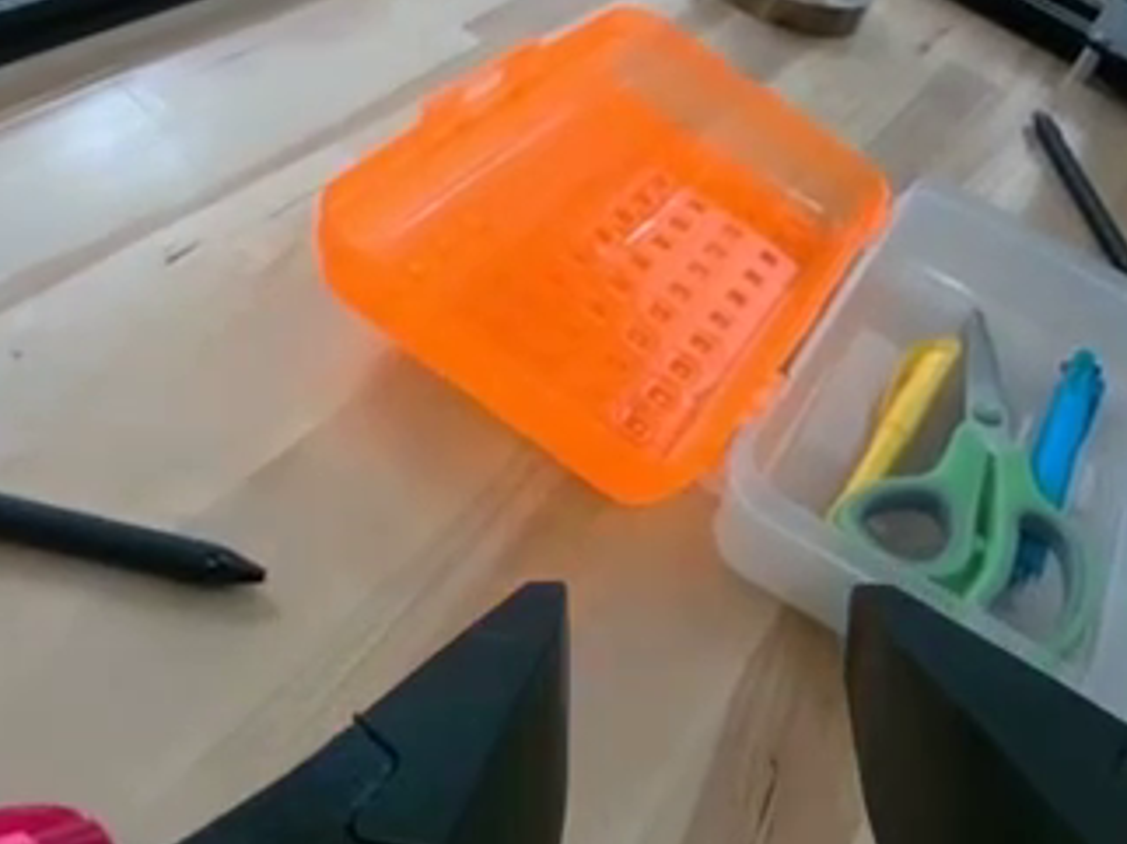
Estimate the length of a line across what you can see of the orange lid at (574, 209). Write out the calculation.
Actual size ≈ 14.0 cm
Endpoints: (429, 105), (781, 359)
Size in pixels = √((781 - 429)² + (359 - 105)²) = 434 px
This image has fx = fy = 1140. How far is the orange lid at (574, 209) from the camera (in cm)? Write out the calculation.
Distance from the camera = focal length × actual size / size in pixels = 1140 × 14.0 / 434 = 36.8 cm
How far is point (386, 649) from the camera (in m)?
0.274
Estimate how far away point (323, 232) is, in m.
0.310
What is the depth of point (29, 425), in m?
0.289
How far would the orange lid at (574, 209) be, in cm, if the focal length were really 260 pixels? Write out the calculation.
Distance from the camera = focal length × actual size / size in pixels = 260 × 14.0 / 434 = 8.4 cm
